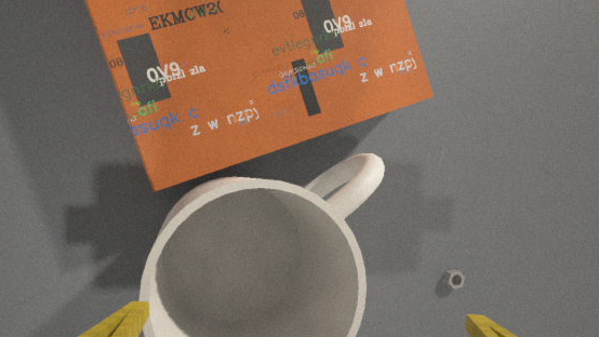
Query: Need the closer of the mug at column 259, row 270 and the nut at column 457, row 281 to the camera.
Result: the mug
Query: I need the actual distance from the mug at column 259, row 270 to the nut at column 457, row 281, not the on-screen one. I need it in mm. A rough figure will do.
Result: 119 millimeters
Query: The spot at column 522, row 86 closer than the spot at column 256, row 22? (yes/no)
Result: no
